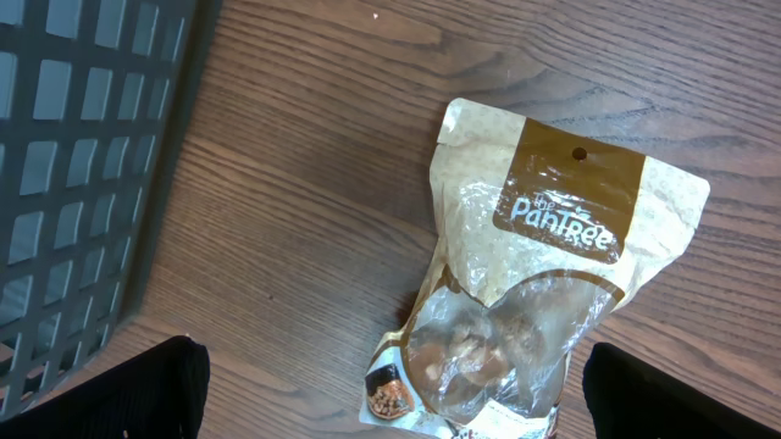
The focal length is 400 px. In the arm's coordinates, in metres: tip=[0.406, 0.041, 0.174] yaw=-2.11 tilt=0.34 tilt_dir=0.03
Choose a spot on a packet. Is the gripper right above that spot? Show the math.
Packet: pixel (568, 214)
Where the gripper would land: (437, 230)
Error right in the image ≈ 0.072 m
Error up in the image ≈ 0.018 m
Image right, in the arm's axes = (cos(yaw), sin(yaw)) = (cos(-2.11), sin(-2.11)) = (-0.513, -0.858)
Image up, in the arm's axes = (-sin(yaw), cos(yaw)) = (0.858, -0.513)
Move = error right · image right + error up · image up = 0.072 · (-0.513, -0.858) + 0.018 · (0.858, -0.513) = (-0.021, -0.071) m
New position = tip + move = (0.406, 0.041) + (-0.021, -0.071) = (0.385, -0.030) m
Distance to move = √((-0.021)² + (-0.071)²) = 0.074 m
Lined up (within 0.02 m)? 0.074 ≥ 0.02, so no
